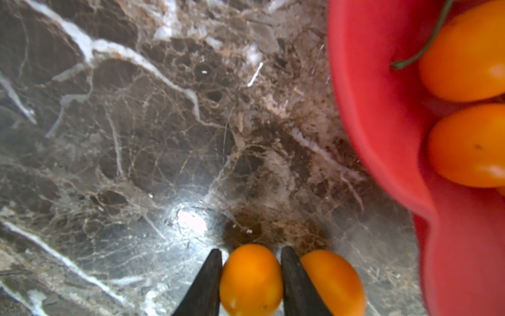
The separation between the fingertips and the small bright orange oval fruit at <250, 279> measures 0.017m.
